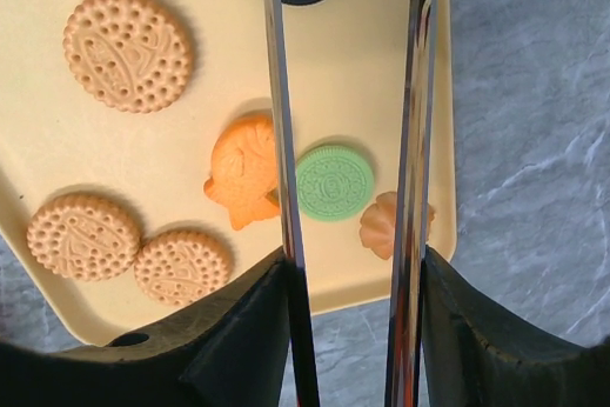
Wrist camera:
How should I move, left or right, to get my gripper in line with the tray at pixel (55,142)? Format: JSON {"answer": "left"}
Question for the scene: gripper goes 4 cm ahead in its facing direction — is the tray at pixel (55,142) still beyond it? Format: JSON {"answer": true}
